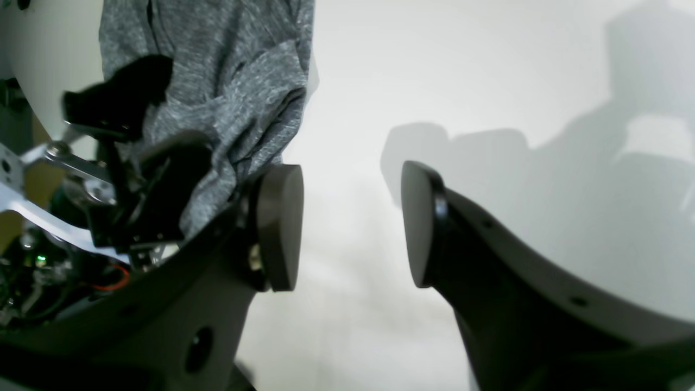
Input: the surface at 490,250 further than 0.033 m from cam
Reply YES or NO.
Output: YES
Input: Measure the surface at 471,217 to the surface at 484,307, straight line. No need to be exact. Tell me briefly.
Output: They're about 0.02 m apart.
Input: Is it the surface at 473,309 or the surface at 140,320 that's closer to the camera? Tell me briefly.
Output: I'd say the surface at 140,320.
Input: Tell me the distance from the camera to the surface at 471,217. No need to be exact. Tell me briefly.
Output: I'd say 0.08 m.
Input: Tell me how far into the scene the surface at 484,307 sits, measured from the camera. No need to be exact. Tell me briefly.
Output: 0.07 m from the camera.
Input: What's the z-distance of the surface at 155,289 from the camera? No need to be exact. Tell me briefly.
Output: Looks like 0.06 m.
Input: Work out how far the surface at 482,324 is from the camera's viewpoint. No need to be exact. Tell me briefly.
Output: Somewhere near 0.07 m.
